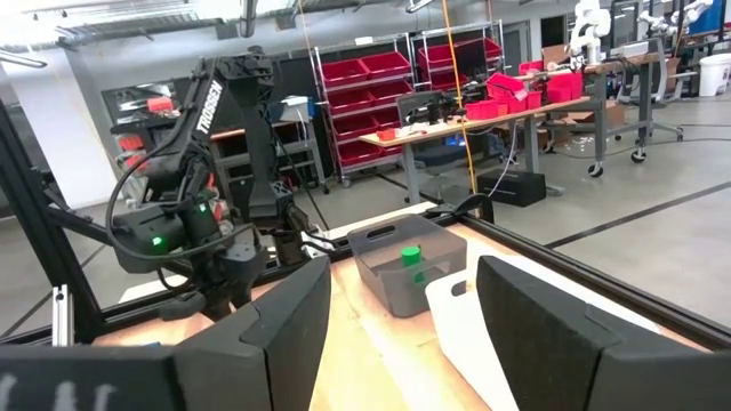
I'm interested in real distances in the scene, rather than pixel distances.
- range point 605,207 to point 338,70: 2.6 m
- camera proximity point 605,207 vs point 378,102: point 605,207
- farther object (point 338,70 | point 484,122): point 338,70
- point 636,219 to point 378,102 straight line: 2.4 m
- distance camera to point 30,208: 0.5 m
